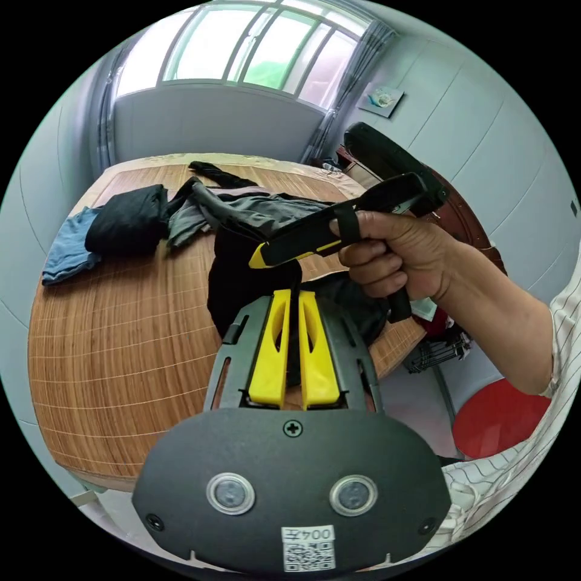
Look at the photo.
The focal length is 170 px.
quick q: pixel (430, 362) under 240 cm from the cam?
yes

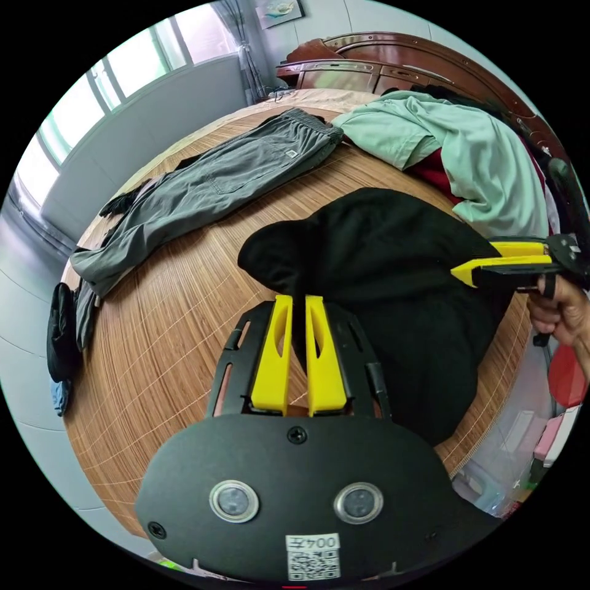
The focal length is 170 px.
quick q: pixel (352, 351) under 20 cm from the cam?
yes

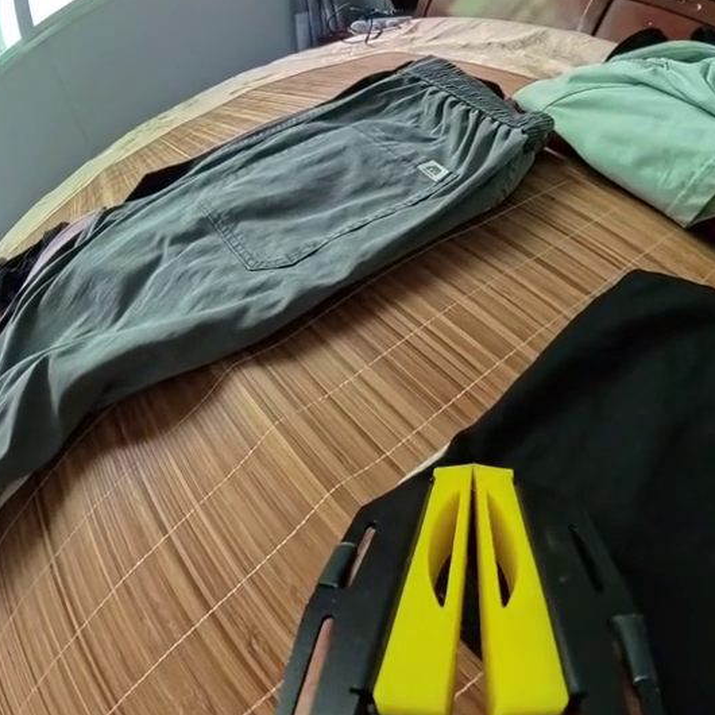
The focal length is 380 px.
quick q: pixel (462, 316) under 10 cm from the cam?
no

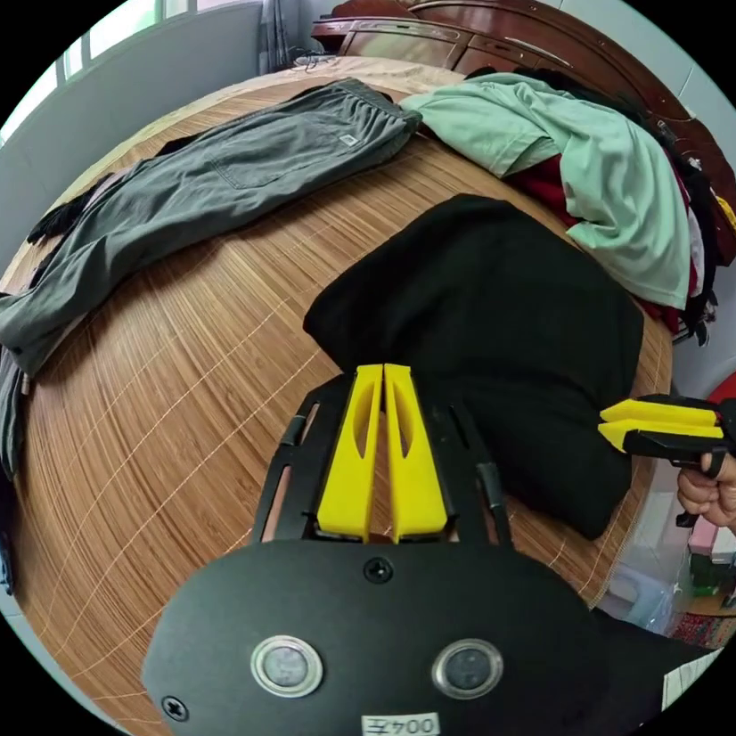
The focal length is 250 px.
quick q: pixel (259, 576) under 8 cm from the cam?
yes

